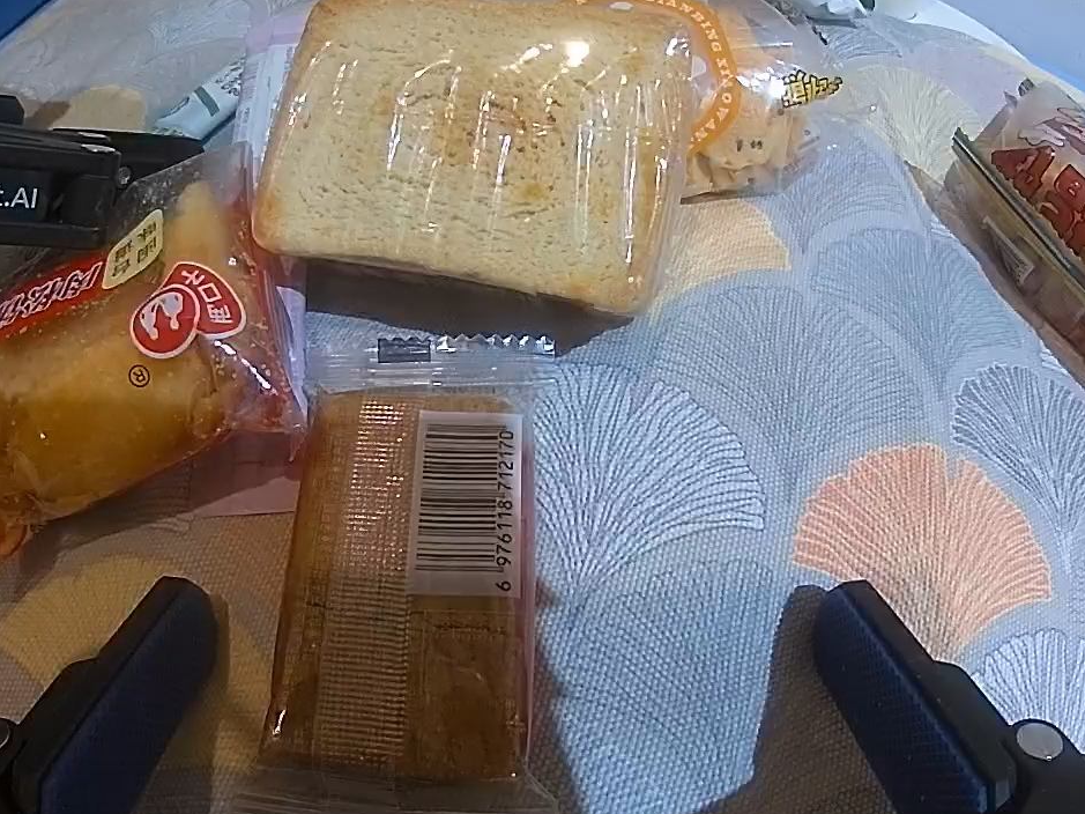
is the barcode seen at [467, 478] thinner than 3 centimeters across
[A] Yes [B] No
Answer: [A]
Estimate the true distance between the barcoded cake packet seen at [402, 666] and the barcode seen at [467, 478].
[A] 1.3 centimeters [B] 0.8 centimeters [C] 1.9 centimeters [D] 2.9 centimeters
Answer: [D]
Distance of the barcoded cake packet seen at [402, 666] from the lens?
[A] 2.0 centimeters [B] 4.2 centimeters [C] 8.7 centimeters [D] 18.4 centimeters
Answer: [C]
